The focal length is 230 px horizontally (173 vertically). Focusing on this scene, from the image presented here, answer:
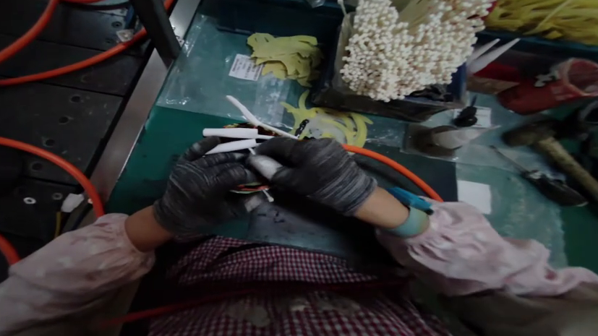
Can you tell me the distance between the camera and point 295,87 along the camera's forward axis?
1.270 ft

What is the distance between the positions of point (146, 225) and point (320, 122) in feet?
1.039

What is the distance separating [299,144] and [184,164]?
0.421 feet

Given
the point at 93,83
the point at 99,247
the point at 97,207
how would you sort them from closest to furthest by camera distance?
the point at 99,247
the point at 97,207
the point at 93,83

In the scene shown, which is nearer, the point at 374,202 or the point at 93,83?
the point at 374,202

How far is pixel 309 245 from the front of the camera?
34.2cm

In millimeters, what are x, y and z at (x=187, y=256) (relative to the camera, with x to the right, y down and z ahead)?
(-190, 203, 366)

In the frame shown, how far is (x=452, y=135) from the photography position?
0.395 meters

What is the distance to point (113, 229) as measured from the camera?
0.213 metres

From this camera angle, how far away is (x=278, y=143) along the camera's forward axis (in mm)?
219

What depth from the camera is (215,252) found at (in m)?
0.398

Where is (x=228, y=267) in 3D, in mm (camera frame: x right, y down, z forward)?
(-118, 220, 370)

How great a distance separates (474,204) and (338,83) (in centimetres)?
32.8

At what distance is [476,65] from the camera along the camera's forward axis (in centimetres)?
43.5

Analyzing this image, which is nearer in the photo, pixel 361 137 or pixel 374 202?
pixel 374 202

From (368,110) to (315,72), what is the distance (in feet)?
0.402

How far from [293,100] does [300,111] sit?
29 mm

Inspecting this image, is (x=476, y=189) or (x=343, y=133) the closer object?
(x=343, y=133)

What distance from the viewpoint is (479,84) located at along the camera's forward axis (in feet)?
1.507

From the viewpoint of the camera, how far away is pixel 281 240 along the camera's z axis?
1.083ft

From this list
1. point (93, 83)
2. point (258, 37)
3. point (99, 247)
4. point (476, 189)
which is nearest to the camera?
point (99, 247)

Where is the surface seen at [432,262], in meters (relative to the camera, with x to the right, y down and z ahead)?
(0.120, 0.118, 0.260)

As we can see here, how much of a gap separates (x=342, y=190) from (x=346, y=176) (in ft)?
0.055
